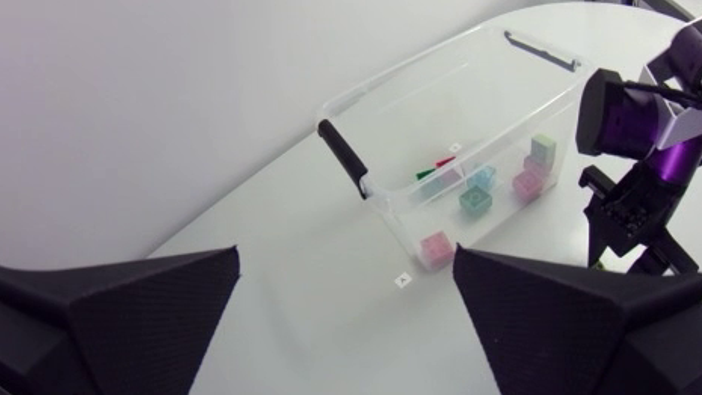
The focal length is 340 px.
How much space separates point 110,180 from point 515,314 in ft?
2.071

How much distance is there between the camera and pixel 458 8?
739mm

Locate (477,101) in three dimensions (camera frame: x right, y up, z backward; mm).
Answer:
(185, 136, -458)

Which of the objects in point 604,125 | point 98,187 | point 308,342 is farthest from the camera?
point 98,187

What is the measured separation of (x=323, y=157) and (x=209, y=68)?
0.851 feet

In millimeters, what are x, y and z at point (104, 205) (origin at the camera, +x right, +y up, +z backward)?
(-450, -25, -512)

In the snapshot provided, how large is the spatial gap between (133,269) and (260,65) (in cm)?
56.9

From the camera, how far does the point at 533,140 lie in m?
0.308

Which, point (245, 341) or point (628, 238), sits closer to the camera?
point (628, 238)

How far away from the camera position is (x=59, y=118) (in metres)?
0.391

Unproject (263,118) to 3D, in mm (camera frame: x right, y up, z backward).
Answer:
(-165, 148, -618)

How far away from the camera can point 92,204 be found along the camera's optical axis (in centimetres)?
49.5

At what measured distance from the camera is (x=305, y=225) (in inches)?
20.58

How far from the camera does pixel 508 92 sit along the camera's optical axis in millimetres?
448

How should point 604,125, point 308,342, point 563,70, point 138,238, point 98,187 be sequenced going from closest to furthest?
point 604,125
point 563,70
point 308,342
point 98,187
point 138,238

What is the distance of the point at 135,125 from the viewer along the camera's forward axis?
0.482m

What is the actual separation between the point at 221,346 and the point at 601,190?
1.610ft

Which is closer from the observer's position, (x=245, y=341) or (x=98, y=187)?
(x=245, y=341)

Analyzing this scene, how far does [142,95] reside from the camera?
465mm

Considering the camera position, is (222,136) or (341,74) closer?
(222,136)

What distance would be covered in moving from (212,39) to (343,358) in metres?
0.511

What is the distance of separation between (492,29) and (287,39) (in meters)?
0.357

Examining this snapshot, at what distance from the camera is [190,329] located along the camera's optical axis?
0.073 meters
